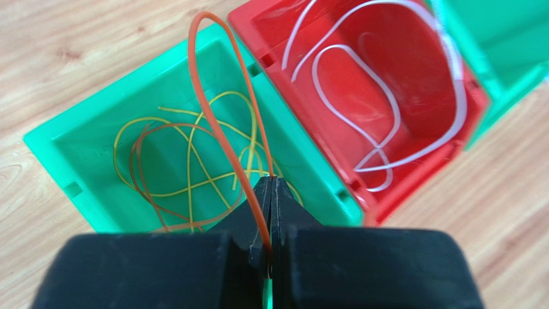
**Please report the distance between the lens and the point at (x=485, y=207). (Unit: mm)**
It's 272mm away.

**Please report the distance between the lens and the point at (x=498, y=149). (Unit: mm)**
It's 280mm away.

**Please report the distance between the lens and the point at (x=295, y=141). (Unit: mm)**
It's 158mm away.

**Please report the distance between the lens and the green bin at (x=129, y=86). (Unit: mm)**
It's 144mm away.

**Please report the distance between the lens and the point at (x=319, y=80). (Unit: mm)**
It's 245mm away.

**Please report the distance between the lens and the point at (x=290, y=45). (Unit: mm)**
It's 219mm away.

